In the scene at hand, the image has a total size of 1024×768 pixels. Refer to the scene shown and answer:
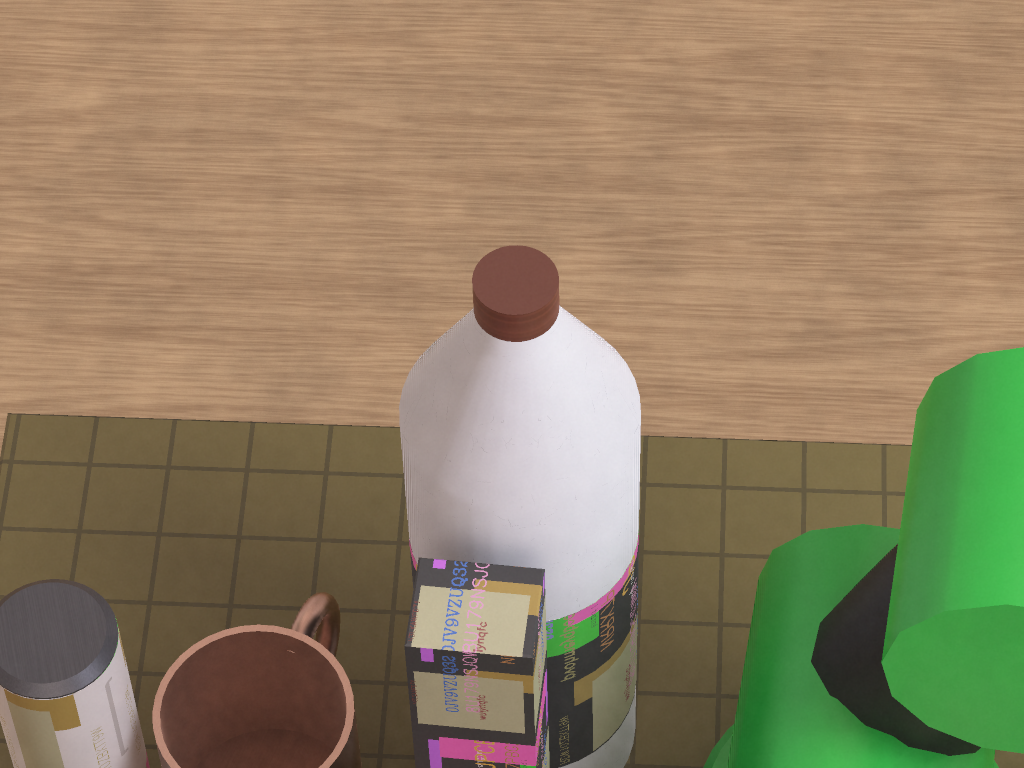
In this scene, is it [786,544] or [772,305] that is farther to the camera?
[772,305]

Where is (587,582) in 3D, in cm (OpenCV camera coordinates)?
(2.8, 7.4, 126.2)

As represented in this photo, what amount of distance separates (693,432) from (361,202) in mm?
317

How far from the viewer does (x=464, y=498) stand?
1.211 metres

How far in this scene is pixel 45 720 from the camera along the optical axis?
4.268 ft

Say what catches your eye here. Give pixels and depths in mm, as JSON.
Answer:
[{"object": "bottle", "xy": [537, 484], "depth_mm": 1204}]

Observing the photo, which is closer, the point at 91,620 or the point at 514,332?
the point at 514,332

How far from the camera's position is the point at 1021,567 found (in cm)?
111.9

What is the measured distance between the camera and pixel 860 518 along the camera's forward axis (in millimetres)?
1480

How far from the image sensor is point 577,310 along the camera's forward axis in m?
2.442

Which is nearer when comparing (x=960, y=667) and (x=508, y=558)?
(x=960, y=667)

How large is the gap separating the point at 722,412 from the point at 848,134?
0.888ft

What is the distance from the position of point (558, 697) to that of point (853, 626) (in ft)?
0.480

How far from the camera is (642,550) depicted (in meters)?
1.472

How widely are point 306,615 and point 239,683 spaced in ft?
0.143

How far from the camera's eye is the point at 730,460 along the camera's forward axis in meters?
1.498

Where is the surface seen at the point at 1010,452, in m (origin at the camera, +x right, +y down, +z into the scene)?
(0.169, 0.023, 1.148)

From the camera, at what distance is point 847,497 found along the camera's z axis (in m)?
1.486
